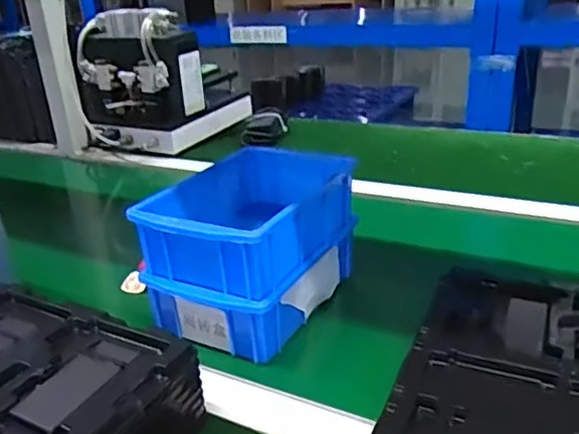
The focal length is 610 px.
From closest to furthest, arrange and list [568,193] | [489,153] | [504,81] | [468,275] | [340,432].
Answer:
[340,432] < [468,275] < [568,193] < [489,153] < [504,81]

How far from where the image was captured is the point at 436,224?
2.366 ft

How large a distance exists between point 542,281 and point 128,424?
0.402m

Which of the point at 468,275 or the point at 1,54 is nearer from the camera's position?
the point at 468,275

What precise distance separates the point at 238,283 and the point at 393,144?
58.8cm

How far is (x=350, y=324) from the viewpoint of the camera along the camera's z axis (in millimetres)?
601

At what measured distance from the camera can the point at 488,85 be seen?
2.209 m

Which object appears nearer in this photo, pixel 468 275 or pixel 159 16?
pixel 468 275

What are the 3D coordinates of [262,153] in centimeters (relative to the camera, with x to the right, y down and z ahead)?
(-2.9, -6.8, 65.4)

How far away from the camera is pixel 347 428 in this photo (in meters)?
0.429

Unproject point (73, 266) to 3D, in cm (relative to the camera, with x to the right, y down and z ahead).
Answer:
(-39.6, 9.1, 109.3)

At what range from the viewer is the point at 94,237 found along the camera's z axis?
3.553 ft

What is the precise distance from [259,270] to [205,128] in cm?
63.0

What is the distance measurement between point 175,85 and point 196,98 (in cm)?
5.8

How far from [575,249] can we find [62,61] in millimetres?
789

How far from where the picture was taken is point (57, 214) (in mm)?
1052

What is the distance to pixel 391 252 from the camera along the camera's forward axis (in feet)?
2.314

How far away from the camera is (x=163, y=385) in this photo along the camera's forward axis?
1.265ft

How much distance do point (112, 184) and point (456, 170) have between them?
582 mm

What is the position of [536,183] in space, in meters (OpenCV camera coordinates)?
(0.344, -0.046, 0.870)

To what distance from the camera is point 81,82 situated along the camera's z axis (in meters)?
1.028

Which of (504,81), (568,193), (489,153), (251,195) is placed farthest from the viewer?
(504,81)

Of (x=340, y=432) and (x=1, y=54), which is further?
(x=1, y=54)
